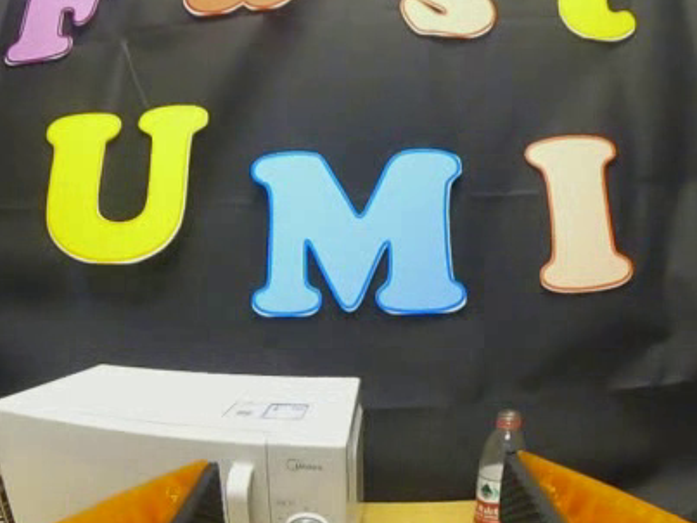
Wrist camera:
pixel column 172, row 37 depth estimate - 0.936 meters
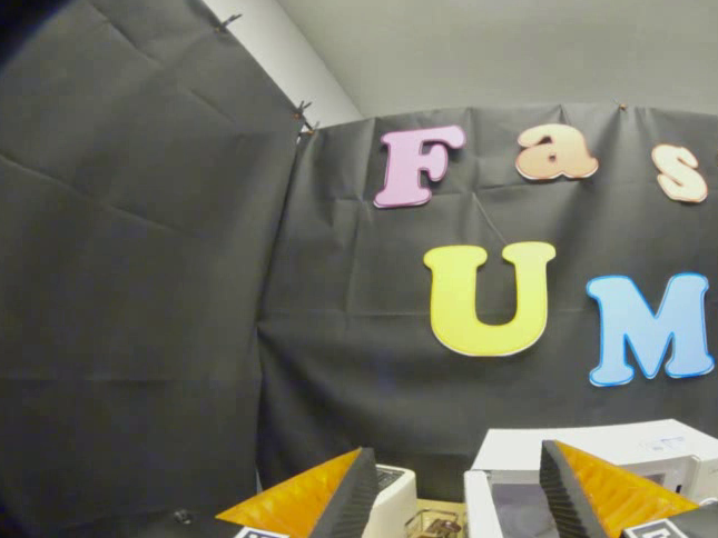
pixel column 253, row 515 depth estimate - 0.086 meters
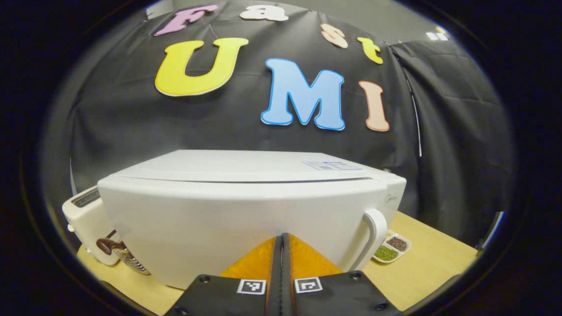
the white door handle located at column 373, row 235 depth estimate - 0.133 meters
